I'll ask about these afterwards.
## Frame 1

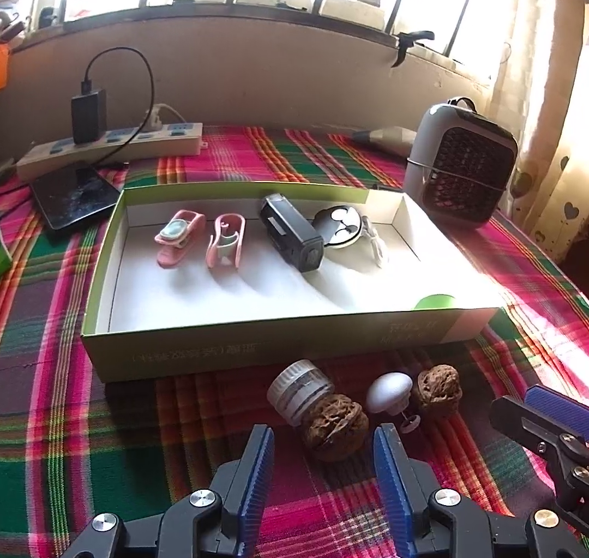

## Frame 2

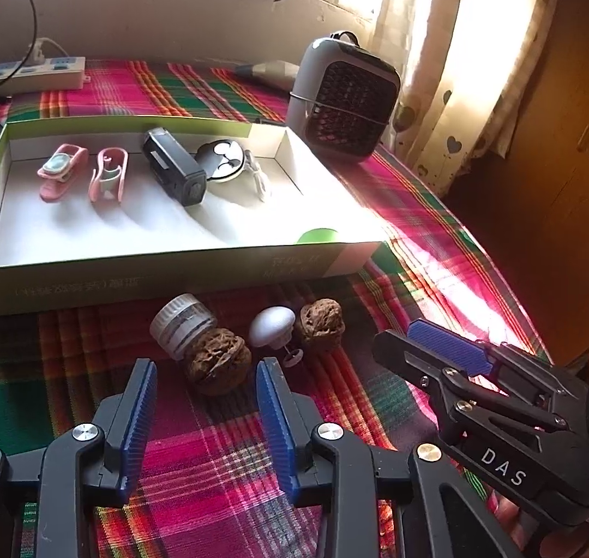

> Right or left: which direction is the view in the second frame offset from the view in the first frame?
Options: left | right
right
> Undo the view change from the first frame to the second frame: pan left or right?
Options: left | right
left
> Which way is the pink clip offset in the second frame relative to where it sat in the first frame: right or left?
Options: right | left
left
